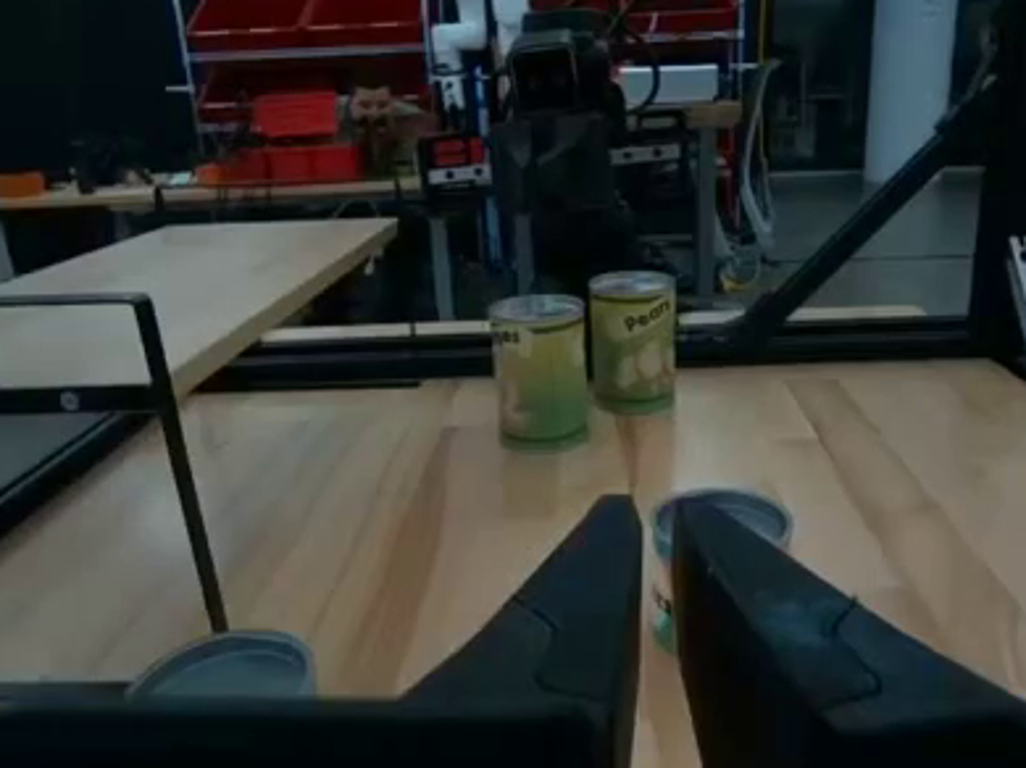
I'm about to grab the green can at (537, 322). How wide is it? 6.2 cm
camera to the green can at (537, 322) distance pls 58.8 cm
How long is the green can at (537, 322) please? 11.0 cm
